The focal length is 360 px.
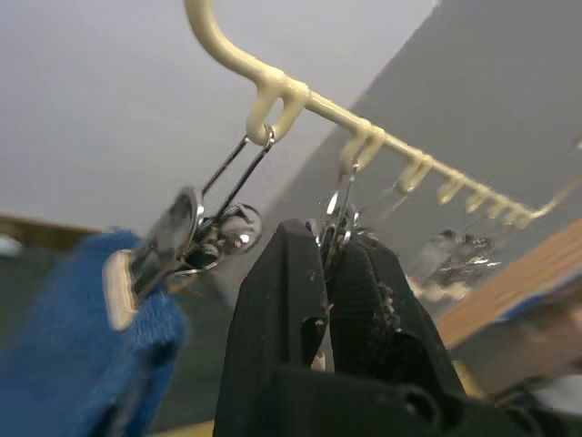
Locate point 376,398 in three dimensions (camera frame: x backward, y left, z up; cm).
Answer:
(-4.8, -1.2, -2.4)

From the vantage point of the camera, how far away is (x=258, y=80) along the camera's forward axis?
10.3 cm

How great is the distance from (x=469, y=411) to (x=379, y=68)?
41.80 inches

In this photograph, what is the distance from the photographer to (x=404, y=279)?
0.075 meters

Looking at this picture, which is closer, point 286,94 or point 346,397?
point 346,397

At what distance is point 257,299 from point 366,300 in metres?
0.022

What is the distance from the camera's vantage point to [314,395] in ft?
0.156

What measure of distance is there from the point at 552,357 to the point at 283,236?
1039 mm

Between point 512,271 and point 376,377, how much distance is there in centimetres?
50.1

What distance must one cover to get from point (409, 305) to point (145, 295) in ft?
0.313

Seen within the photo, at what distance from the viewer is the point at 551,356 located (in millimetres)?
845

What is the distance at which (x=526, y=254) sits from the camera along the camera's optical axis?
46.5 centimetres

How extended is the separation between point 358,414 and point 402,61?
3.173ft

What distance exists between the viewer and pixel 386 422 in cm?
4.6

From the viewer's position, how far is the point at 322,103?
0.115 meters

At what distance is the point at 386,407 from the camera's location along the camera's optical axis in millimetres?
48

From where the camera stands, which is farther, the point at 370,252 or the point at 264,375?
the point at 370,252

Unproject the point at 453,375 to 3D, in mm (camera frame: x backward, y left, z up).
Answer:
(-61, -28, -27)

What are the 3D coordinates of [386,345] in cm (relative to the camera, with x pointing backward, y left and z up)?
(-6.4, -1.7, -2.3)

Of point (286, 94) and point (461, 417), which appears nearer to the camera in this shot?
point (461, 417)

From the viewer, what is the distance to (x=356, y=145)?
12.6 centimetres
